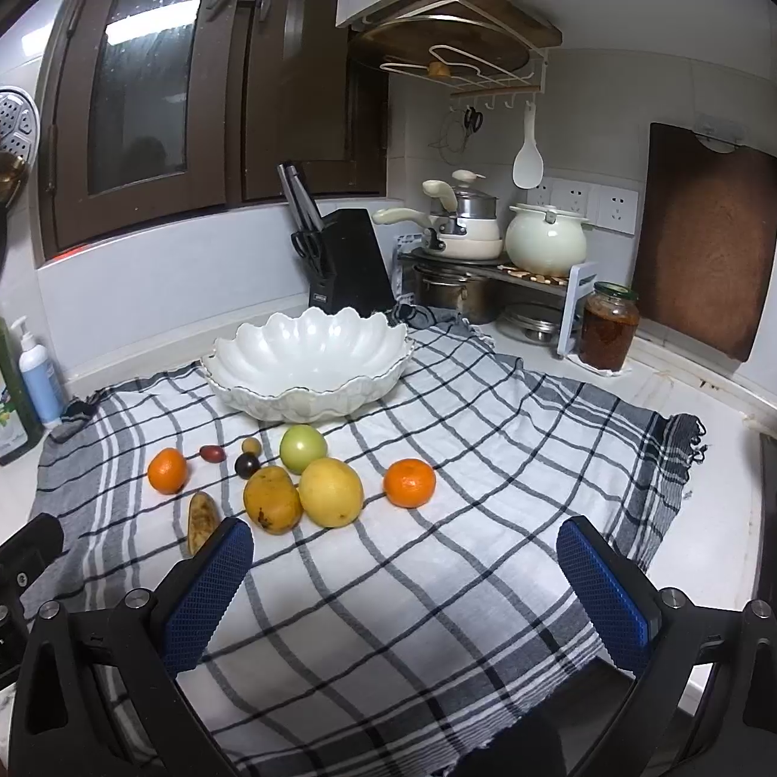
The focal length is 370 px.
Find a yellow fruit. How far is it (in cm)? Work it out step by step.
Pixel: (330, 486)
Edges: (331, 458), (331, 527)
Size in the image = 527 - 458 = 69 px
Physical size ≈ 5.7 cm
Depth = focal length × physical size / size in the image = 370 × 5.7 / 69 = 30.6 cm
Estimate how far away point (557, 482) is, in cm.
35.4
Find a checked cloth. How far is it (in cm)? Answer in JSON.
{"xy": [384, 643], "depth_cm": 22.1}
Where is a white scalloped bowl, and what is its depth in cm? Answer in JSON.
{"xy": [317, 365], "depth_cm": 55.0}
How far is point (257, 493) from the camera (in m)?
0.288
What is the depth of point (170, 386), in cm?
50.2
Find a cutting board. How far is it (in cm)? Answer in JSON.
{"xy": [689, 235], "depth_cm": 45.2}
